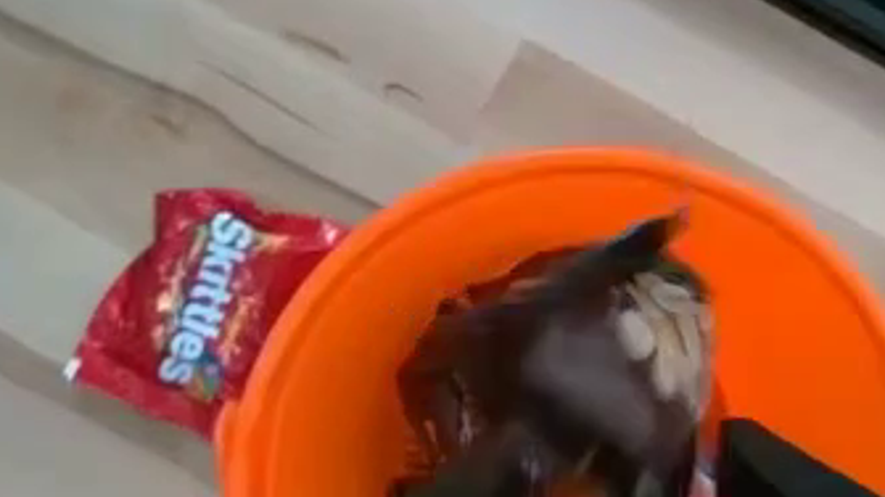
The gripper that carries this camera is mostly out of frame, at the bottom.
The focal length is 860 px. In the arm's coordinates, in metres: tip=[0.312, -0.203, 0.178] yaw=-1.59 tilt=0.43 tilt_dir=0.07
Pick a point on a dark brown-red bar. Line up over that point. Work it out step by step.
Dark brown-red bar: pixel (614, 389)
Where the gripper would land: (640, 462)
Gap right in the image ~ -0.004 m
Gap up in the image ~ 0.009 m
Image right, in the arm's axes = (cos(yaw), sin(yaw)) = (cos(-1.59), sin(-1.59)) = (-0.019, -1.000)
Image up, in the arm's axes = (-sin(yaw), cos(yaw)) = (1.000, -0.019)
Move = gap right * image right + gap up * image up = -0.004 * (-0.019, -1.000) + 0.009 * (1.000, -0.019) = (0.009, 0.004) m
Target = tip + move = (0.312, -0.203) + (0.009, 0.004) = (0.321, -0.199) m
Length of the move = sqrt(0.009**2 + 0.004**2) = 0.010 m
Already lined up (within 0.02 m)? 0.010 < 0.02, so yes
